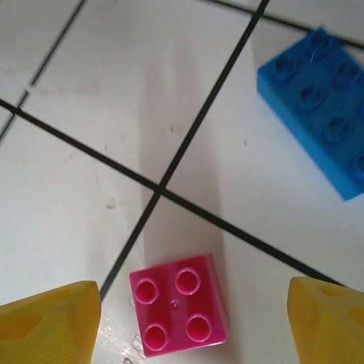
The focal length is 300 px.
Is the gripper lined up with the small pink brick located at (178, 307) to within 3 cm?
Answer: yes
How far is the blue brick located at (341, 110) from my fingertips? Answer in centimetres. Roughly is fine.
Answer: 9 cm
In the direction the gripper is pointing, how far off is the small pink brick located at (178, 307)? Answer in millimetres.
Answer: 11 mm
